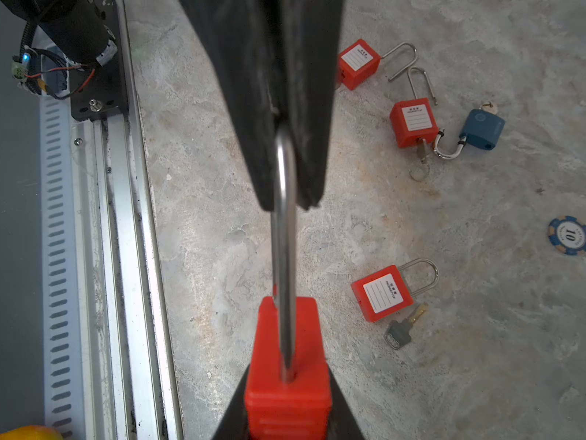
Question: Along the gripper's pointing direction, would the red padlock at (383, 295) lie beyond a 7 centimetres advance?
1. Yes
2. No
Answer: 1

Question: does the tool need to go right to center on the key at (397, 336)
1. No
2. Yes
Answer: 2

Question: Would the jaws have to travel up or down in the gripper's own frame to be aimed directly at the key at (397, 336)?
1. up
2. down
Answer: 2

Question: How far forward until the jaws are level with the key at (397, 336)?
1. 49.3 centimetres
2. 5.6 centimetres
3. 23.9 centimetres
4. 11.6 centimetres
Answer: 4

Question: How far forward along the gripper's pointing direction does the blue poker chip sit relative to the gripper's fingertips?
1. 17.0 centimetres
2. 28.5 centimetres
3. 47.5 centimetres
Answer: 1

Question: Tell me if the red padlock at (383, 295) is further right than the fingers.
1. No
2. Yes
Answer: 2

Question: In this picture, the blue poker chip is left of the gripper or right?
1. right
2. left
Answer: 1

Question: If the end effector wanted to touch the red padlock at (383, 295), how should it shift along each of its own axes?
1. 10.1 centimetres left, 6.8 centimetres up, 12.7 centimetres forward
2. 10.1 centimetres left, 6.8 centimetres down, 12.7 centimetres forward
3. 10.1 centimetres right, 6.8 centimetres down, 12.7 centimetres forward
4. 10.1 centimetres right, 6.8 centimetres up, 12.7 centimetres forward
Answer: 3

